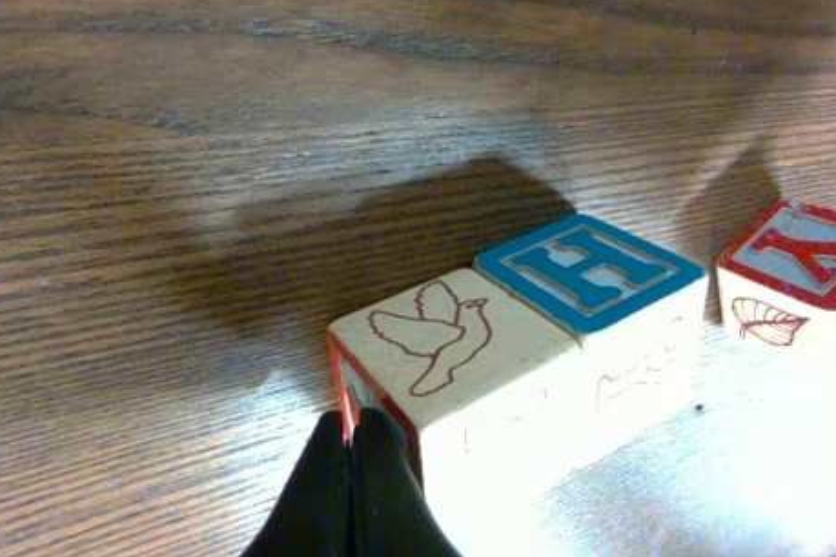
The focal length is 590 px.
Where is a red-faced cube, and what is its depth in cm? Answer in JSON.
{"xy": [815, 270], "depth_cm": 14.4}
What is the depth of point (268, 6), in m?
0.080
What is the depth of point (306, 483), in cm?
6.9
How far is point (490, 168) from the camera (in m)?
0.109
